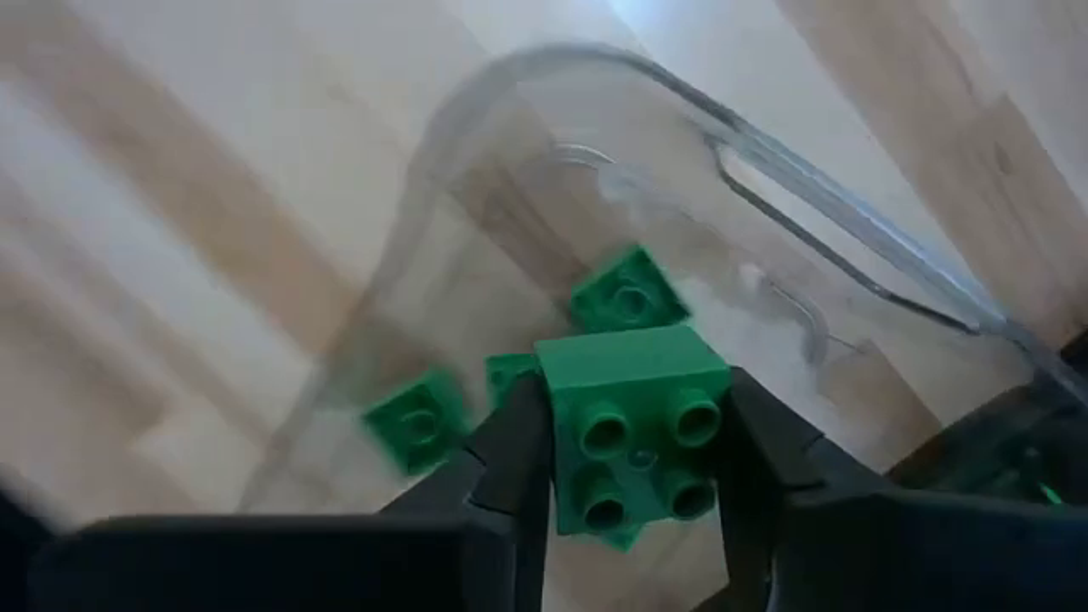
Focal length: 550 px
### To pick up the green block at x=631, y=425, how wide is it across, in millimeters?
25 mm.

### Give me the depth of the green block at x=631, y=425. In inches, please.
3.5 in.

